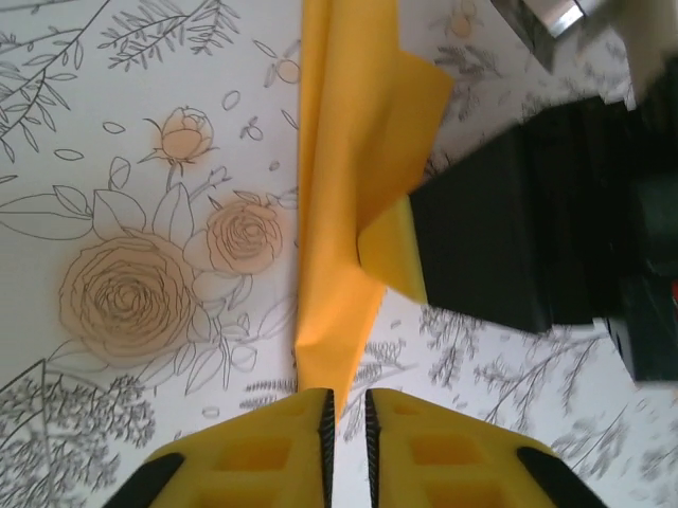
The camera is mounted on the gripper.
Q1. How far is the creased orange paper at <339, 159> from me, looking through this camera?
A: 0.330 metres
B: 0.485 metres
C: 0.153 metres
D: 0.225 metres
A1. C

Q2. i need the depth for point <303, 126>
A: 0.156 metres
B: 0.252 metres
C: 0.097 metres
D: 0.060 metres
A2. A

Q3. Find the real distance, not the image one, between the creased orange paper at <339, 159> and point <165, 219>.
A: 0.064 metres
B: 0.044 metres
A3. A

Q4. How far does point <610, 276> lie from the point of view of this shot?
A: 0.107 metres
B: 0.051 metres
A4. A

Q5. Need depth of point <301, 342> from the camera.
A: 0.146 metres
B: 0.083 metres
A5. A

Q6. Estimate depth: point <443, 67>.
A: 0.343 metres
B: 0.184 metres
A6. B

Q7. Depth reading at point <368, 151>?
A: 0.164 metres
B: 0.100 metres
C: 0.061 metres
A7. A

